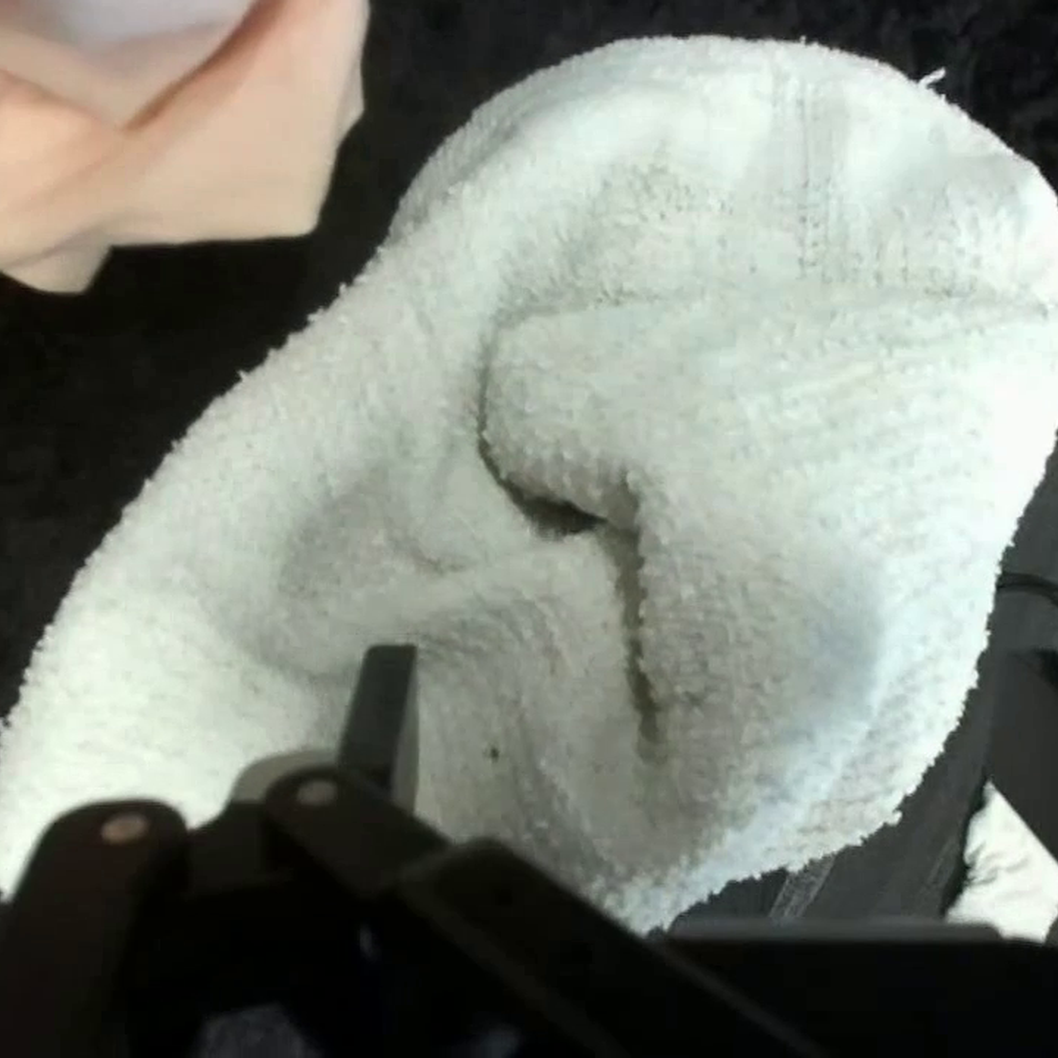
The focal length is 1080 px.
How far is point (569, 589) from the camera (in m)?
0.174
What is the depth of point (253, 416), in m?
0.176
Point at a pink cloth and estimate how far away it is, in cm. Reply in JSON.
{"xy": [53, 130], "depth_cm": 16.1}
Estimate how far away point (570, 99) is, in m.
0.189
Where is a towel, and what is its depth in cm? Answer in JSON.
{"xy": [628, 460], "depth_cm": 16.8}
